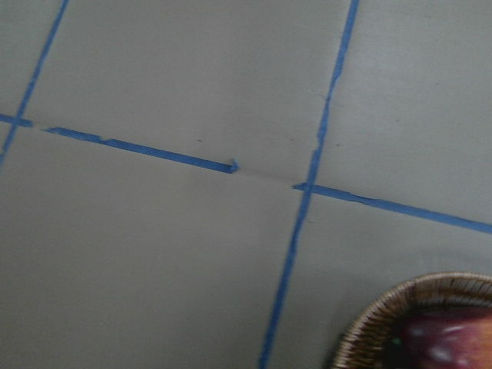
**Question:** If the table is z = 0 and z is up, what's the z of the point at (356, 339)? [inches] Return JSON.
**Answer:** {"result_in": 1.6}

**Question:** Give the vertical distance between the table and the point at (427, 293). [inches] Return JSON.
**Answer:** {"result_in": 1.3}

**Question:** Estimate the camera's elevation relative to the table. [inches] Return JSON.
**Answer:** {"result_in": 16.0}

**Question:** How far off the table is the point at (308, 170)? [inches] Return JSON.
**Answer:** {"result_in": 0.0}

